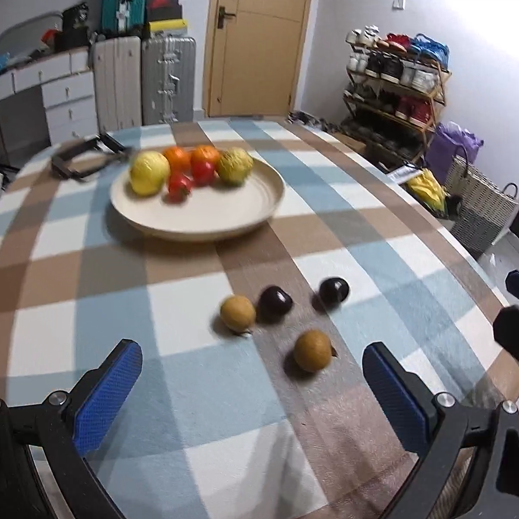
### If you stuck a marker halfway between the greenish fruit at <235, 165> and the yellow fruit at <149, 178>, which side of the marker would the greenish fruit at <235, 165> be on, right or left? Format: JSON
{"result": "right"}

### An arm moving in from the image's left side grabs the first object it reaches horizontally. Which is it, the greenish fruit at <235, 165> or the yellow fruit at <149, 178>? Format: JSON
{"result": "the yellow fruit"}

